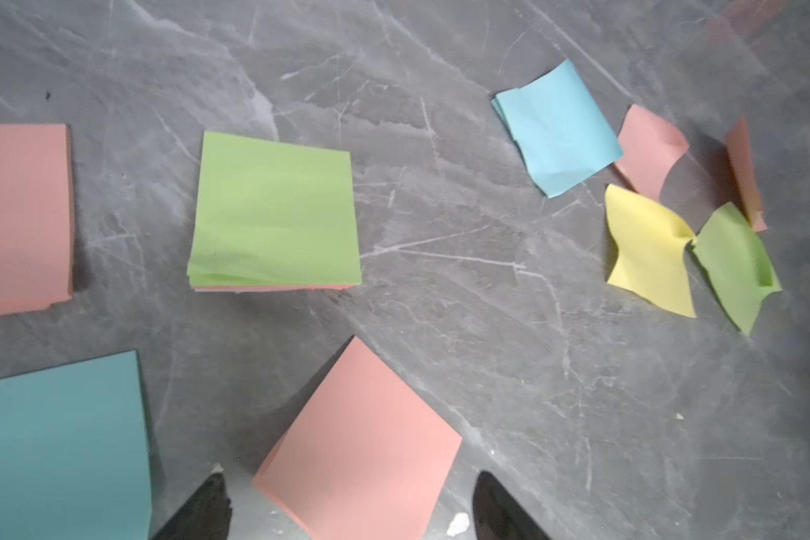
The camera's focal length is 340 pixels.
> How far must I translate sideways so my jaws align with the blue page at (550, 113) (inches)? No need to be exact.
5 in right
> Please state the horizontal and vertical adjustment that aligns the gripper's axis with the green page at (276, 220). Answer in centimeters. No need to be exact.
4 cm left / 4 cm up
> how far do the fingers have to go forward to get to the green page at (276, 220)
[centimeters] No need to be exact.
10 cm
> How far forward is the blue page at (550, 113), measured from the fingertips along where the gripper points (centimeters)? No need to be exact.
21 cm
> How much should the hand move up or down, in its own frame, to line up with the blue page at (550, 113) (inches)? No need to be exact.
3 in up
